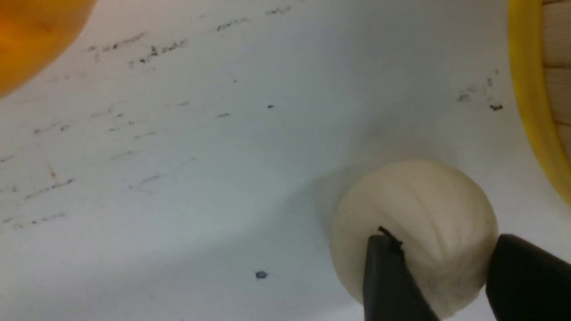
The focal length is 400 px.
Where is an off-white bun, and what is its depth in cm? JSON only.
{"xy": [417, 197], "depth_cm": 11.9}
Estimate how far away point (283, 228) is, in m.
0.15
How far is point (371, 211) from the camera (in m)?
0.12
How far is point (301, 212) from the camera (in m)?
0.15
